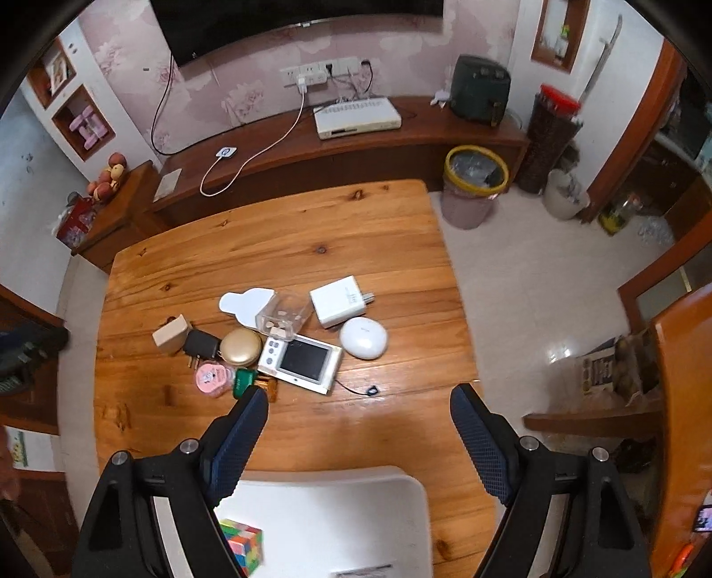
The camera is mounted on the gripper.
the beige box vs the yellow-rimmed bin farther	the yellow-rimmed bin
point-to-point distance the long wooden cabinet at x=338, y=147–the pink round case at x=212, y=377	87.6 cm
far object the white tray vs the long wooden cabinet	the long wooden cabinet
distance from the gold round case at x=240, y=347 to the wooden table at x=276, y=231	18.2 cm
